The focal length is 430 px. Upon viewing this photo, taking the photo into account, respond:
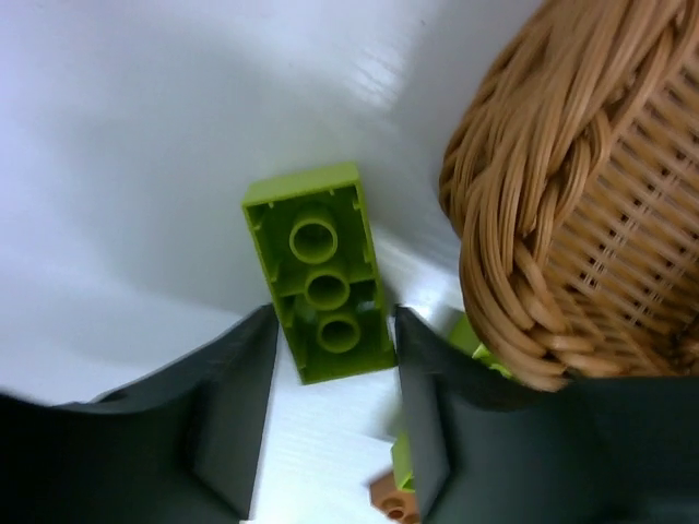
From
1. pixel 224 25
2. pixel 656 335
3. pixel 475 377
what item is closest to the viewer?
pixel 475 377

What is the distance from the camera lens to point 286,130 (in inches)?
4.85

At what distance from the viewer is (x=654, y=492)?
2.9 cm

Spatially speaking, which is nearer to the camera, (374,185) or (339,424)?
(374,185)

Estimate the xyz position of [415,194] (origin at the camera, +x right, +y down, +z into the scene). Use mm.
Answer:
(19, -21, 134)

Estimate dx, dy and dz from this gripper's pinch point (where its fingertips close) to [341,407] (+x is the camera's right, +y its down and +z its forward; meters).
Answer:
(0.002, 0.040, 0.022)

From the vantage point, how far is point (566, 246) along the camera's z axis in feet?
0.46

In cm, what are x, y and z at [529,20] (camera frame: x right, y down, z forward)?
(4.6, -6.4, 11.2)

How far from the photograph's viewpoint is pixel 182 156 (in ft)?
0.41

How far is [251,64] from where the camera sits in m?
0.12

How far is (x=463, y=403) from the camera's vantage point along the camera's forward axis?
65 mm

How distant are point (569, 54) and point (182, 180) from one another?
0.10m

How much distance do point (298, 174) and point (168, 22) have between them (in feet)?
0.17

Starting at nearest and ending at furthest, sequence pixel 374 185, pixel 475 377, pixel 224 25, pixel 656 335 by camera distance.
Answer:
pixel 475 377 → pixel 224 25 → pixel 374 185 → pixel 656 335

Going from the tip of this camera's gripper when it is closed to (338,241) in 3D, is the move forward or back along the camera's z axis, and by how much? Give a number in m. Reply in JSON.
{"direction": "back", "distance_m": 0.028}

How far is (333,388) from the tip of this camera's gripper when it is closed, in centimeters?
3.5

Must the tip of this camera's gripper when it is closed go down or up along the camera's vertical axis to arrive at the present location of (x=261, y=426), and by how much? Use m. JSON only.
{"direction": "down", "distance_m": 0.028}

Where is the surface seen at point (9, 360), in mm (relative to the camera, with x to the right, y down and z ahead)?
(-124, 35, 152)

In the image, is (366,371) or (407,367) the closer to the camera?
(407,367)

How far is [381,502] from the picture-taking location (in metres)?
0.19

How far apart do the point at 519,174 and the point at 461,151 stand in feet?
0.14

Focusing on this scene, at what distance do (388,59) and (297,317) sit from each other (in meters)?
0.08

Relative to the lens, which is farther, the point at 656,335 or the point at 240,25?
the point at 656,335

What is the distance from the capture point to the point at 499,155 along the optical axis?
0.08 m

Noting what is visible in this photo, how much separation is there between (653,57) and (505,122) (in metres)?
0.03

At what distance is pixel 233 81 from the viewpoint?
117 millimetres

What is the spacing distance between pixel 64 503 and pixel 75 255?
0.370 ft
